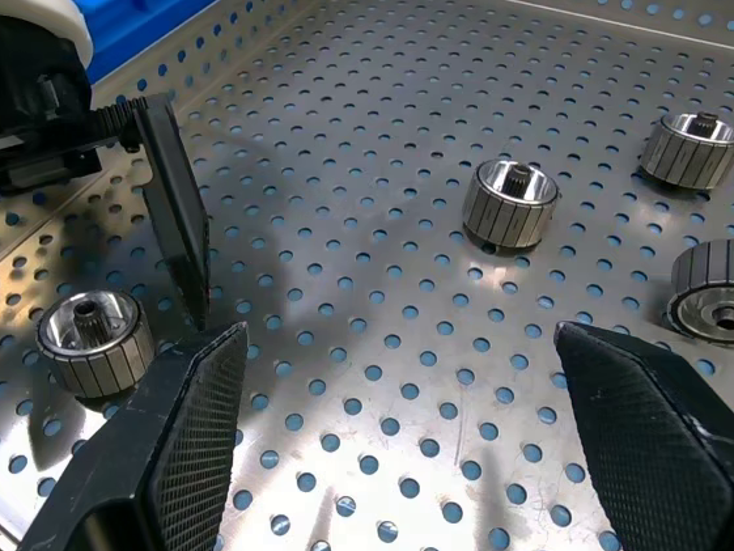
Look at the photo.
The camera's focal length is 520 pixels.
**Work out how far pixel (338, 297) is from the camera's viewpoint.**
The depth is 215 millimetres.

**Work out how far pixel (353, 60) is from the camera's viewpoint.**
The depth is 320 millimetres.

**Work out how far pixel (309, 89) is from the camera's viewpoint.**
The depth is 303 millimetres.

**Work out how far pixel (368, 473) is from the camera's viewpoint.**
The depth is 171 millimetres.

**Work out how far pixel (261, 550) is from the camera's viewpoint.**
The depth is 156 millimetres.

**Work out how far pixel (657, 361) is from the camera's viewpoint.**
The depth is 79 millimetres.

